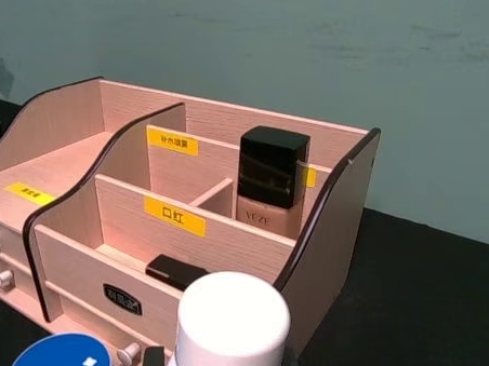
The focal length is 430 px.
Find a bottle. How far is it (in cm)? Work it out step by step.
Pixel: (273, 156)
Edge pixels: (238, 178), (303, 184)
Apparent span = sqrt((303 - 238)^2 + (184 - 178)^2) = 65 px
Physical span: about 4.0 cm
Distance from the camera = focal length * physical span / apparent span = 430 * 4.0 / 65 = 26.5 cm
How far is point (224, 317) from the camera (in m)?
0.12
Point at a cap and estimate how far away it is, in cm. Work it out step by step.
Pixel: (235, 319)
Edge pixels: (178, 332), (284, 340)
Apparent span = sqrt((284 - 178)^2 + (340 - 332)^2) = 106 px
Physical span: about 3.0 cm
Distance from the camera = focal length * physical span / apparent span = 430 * 3.0 / 106 = 12.2 cm
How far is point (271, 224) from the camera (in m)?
0.27
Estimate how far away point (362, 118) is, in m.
0.45
